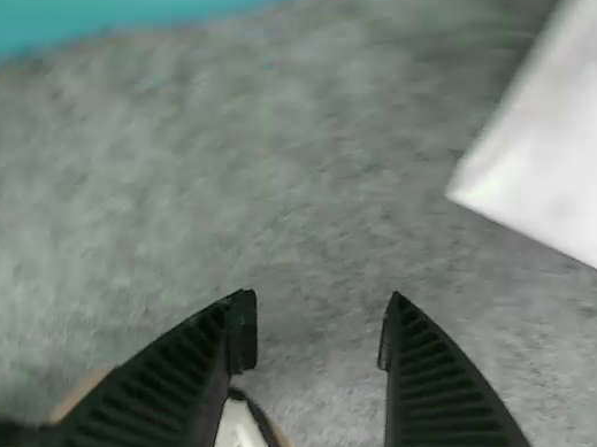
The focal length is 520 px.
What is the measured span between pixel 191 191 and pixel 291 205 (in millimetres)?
42

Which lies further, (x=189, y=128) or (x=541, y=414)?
(x=541, y=414)

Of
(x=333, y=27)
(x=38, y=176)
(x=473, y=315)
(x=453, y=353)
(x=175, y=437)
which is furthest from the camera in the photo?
(x=473, y=315)

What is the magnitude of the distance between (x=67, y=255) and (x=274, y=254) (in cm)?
9.1

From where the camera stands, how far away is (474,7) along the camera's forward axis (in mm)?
184

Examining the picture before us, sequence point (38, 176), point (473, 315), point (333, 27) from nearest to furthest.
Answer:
point (333, 27) → point (38, 176) → point (473, 315)

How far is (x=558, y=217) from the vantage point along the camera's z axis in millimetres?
194

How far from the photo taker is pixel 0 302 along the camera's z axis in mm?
240

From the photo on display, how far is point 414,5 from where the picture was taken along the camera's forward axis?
0.604ft

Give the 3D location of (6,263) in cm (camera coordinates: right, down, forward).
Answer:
(-13.0, 1.8, 23.1)

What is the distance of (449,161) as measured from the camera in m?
0.208

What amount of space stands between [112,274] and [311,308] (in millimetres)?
91

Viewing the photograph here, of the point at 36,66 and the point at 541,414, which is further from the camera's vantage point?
the point at 541,414

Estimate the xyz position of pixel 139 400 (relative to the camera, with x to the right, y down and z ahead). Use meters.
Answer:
(-0.028, 0.031, 0.091)

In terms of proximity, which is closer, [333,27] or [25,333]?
[333,27]

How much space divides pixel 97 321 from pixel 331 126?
143mm

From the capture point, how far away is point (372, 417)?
0.268 m

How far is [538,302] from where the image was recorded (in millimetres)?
236

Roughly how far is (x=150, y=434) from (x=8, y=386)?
222mm

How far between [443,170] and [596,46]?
66 mm

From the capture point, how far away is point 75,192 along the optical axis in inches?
8.47

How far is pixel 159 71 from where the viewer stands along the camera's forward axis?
194 mm

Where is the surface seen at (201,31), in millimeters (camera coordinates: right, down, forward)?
(-35, -70, 188)
